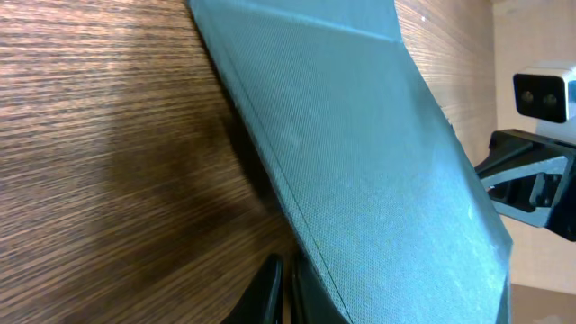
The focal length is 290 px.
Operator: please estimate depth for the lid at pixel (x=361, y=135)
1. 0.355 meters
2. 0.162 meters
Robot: 2. 0.162 meters
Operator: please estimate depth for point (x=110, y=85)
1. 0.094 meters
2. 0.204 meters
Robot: 1. 0.094 meters
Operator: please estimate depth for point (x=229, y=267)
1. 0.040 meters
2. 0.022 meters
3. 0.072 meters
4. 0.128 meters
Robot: 4. 0.128 meters
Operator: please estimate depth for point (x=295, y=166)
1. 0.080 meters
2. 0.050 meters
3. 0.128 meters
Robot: 3. 0.128 meters
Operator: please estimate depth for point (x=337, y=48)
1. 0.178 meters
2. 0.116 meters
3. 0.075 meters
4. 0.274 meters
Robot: 1. 0.178 meters
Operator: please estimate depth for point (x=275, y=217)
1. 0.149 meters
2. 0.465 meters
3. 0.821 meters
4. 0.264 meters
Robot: 1. 0.149 meters
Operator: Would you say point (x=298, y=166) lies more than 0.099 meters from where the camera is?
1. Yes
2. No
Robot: 1. Yes
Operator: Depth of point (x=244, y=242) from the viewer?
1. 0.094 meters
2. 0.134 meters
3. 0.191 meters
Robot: 2. 0.134 meters
